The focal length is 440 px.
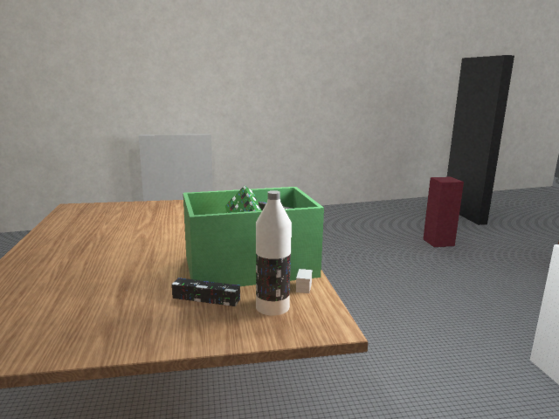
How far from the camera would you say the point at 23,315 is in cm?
108.6

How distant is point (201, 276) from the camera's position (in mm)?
1211

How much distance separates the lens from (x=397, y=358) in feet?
6.455

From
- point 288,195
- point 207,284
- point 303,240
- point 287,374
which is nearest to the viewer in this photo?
point 207,284

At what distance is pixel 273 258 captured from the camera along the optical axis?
105.8 centimetres

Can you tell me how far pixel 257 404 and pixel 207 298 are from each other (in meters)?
0.741

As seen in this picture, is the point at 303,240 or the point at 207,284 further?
the point at 303,240

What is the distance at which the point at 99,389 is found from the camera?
1743 millimetres

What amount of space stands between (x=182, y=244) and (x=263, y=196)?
0.353m

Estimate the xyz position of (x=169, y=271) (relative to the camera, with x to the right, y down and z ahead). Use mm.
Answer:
(-337, 192, 1340)

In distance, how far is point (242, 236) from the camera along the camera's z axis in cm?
121.0

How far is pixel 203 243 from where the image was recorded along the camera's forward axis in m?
1.185

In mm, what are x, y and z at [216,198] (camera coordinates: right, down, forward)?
(-205, -35, 1415)

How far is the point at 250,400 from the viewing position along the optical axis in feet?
5.573

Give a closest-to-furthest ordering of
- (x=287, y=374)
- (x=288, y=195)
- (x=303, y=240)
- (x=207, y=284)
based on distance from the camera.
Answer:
(x=207, y=284) < (x=303, y=240) < (x=288, y=195) < (x=287, y=374)

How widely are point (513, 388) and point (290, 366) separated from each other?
91.7 cm

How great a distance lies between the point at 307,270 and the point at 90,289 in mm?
616

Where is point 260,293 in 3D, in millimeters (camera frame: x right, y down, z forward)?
(-47, 212, 1098)

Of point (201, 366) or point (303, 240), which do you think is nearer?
point (201, 366)

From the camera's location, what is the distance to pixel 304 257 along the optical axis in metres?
1.283

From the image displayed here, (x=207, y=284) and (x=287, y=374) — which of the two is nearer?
(x=207, y=284)

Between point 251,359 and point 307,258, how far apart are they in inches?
15.85

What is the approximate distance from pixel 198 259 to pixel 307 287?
30.9 centimetres
